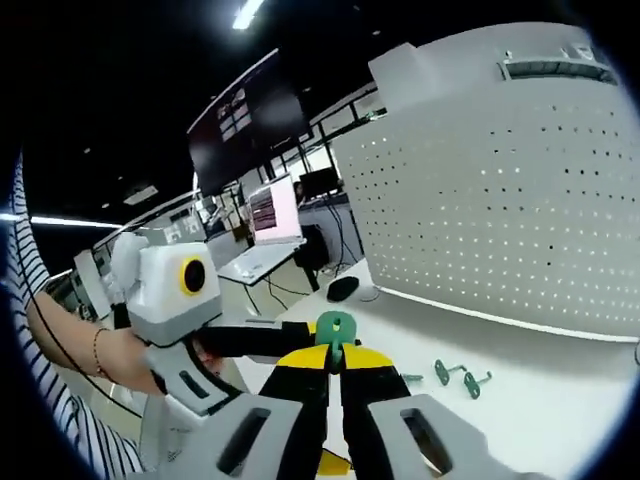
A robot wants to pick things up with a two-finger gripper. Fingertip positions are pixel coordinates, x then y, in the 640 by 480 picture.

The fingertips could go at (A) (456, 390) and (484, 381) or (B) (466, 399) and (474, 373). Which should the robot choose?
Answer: A

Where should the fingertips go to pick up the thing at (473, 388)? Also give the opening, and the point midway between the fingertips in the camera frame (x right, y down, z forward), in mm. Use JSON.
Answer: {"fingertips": [[462, 391], [480, 382]], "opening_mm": 29, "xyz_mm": [188, 193, 193]}

